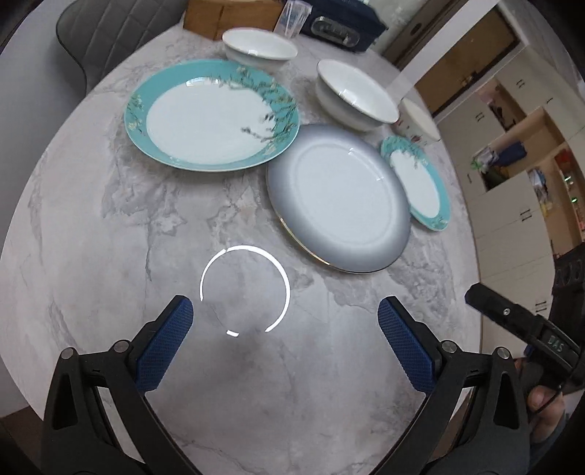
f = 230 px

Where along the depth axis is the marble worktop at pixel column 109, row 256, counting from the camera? 17.1cm
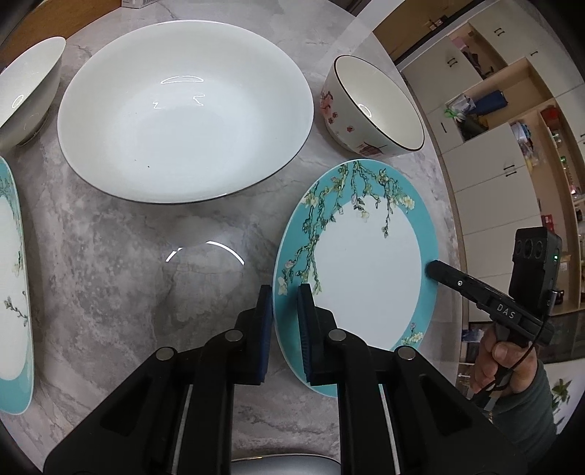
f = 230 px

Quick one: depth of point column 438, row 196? 30.7cm
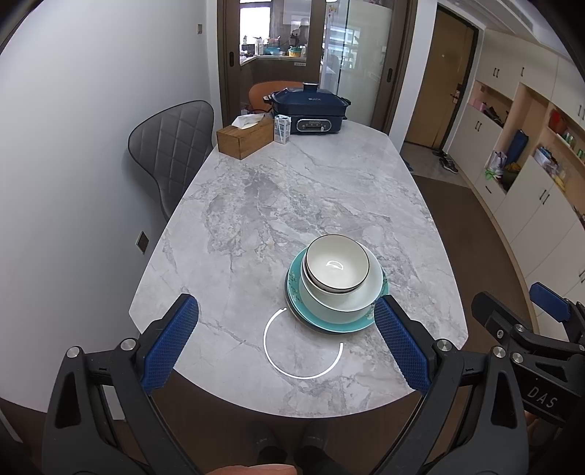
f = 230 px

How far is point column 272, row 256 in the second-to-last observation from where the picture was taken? 16.7cm
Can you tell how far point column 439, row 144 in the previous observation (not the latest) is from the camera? 226.3cm
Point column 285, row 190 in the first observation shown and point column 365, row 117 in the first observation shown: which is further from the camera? Point column 365, row 117 in the first observation shown
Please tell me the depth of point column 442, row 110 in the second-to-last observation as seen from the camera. 212.9cm
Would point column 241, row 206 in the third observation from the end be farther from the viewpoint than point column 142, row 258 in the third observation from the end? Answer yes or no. Yes
